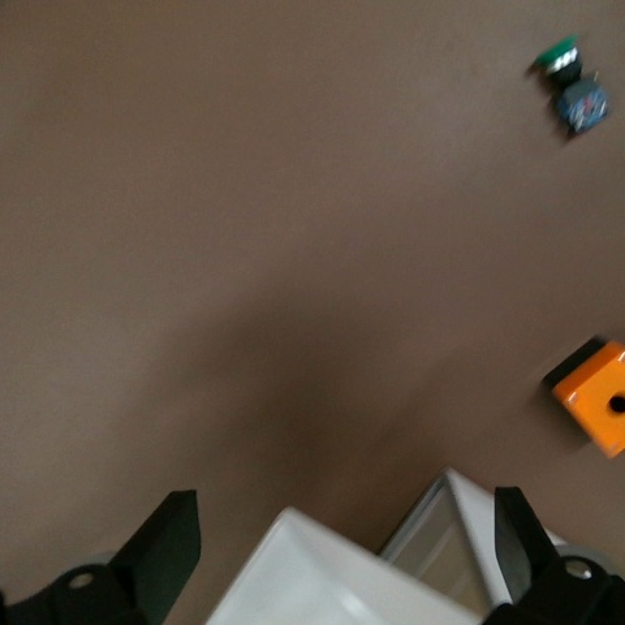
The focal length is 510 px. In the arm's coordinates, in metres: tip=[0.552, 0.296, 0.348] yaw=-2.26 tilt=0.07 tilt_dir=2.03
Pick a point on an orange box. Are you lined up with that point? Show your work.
Orange box: pixel (602, 383)
Spot straight below the gripper: (376, 312)
Error right in the image ~ 0.210 m
Error up in the image ~ -0.059 m
Image right, in the arm's axes = (cos(yaw), sin(yaw)) = (cos(-2.26), sin(-2.26)) = (-0.636, -0.772)
Image up, in the arm's axes = (-sin(yaw), cos(yaw)) = (0.772, -0.636)
Move = error right * image right + error up * image up = 0.210 * (-0.636, -0.772) + (-0.059) * (0.772, -0.636) = (-0.179, -0.125) m
Goal = tip + move = (0.552, 0.296) + (-0.179, -0.125) = (0.373, 0.171) m
Distance to move = sqrt((-0.179)**2 + (-0.125)**2) = 0.218 m
Lined up (within 0.02 m)? 0.218 >= 0.02, so no
